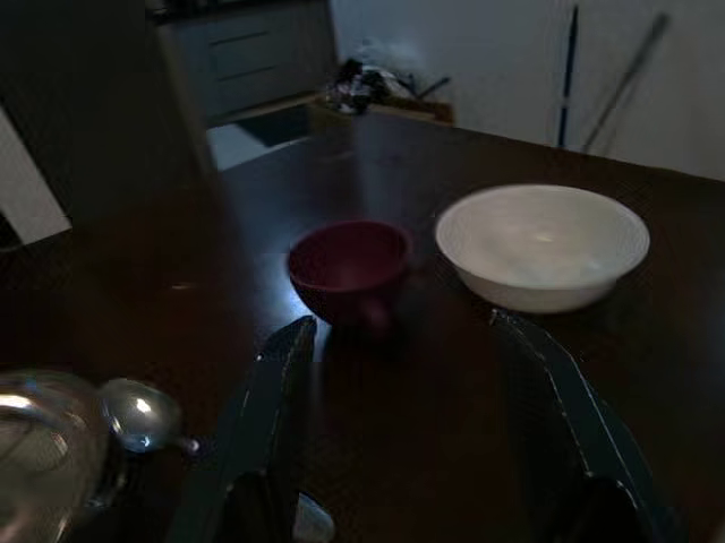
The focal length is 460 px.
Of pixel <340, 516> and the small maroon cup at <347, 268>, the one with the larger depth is the small maroon cup at <347, 268>.
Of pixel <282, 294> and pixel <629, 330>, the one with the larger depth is pixel <282, 294>.
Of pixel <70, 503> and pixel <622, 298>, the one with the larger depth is pixel <622, 298>.
